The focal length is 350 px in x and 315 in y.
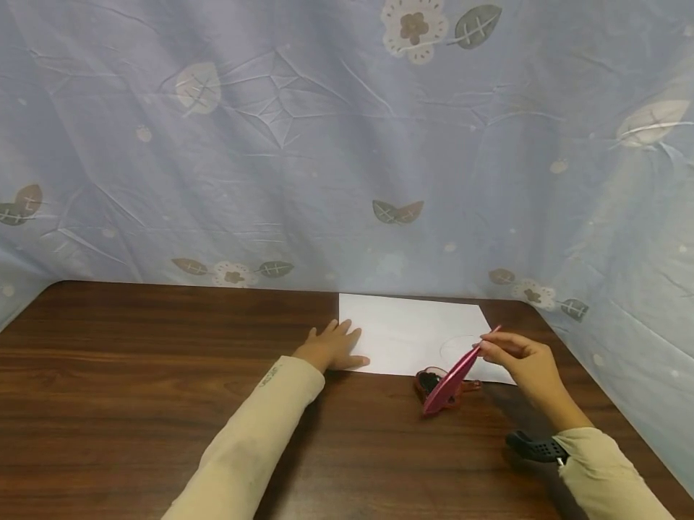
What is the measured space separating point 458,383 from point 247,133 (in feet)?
1.649

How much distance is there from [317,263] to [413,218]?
0.670ft

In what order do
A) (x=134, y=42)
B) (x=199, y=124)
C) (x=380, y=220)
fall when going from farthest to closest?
(x=380, y=220) > (x=199, y=124) > (x=134, y=42)

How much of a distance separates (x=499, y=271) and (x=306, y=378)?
50.2cm

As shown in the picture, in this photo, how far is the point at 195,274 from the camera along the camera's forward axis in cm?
67.4

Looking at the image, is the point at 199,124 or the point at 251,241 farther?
the point at 251,241

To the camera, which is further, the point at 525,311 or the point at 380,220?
the point at 525,311

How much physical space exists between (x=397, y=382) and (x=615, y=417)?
1.134 ft

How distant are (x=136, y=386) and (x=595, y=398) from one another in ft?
2.394

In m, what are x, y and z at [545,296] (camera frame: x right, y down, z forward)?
(0.396, 0.081, 0.740)

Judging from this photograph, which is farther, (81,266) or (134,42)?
(81,266)

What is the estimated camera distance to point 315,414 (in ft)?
1.642

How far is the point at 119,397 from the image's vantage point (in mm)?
466

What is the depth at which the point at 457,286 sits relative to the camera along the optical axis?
76.3 cm

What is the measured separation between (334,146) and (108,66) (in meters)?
0.309

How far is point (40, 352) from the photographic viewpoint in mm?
514

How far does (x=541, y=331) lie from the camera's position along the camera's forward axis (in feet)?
2.394

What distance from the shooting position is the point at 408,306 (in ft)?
2.494

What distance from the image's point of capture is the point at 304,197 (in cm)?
56.8

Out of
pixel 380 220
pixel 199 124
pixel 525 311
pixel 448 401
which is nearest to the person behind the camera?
pixel 199 124

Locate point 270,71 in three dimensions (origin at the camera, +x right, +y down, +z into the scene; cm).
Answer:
(-9.8, -26.8, 43.7)

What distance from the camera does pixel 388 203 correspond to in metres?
0.595

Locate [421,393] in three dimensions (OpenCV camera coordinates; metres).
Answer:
(0.111, 0.226, 0.544)
